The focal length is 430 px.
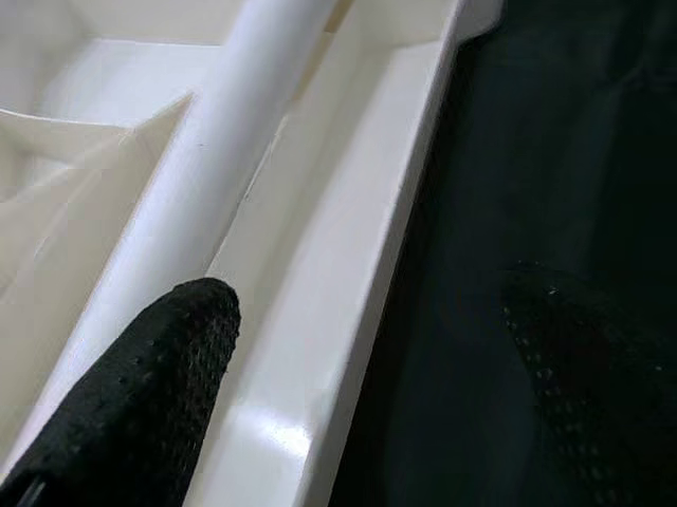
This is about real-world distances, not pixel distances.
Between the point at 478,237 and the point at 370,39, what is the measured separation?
0.474 ft

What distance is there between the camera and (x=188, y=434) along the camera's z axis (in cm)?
7.2

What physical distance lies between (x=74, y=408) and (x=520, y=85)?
24.4cm

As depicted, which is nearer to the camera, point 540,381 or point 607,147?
point 540,381

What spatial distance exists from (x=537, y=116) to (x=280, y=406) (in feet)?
0.616

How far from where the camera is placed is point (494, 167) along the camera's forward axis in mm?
211

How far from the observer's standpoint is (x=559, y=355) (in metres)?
0.078

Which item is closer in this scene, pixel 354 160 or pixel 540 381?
pixel 540 381

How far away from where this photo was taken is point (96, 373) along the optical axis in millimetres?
64

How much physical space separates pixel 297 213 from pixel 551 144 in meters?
0.130

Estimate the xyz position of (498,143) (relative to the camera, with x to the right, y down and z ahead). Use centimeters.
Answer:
(8.0, -5.7, 21.6)

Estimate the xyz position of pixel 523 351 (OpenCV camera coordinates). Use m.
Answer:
(0.038, 0.020, 0.089)

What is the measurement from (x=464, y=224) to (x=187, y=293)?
14.6cm

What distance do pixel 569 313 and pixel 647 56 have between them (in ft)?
0.698

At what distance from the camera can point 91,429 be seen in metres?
0.056

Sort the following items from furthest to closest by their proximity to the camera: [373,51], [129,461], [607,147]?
1. [373,51]
2. [607,147]
3. [129,461]

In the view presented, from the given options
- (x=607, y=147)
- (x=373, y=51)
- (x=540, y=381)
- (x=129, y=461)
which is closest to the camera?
(x=129, y=461)

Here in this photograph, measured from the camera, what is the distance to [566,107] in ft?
0.711

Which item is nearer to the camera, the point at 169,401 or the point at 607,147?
the point at 169,401

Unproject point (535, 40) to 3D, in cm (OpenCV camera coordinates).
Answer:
(11.0, -12.1, 24.0)

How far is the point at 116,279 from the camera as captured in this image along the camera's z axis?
13.3 cm

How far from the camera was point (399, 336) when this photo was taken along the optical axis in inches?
7.12

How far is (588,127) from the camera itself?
208 mm
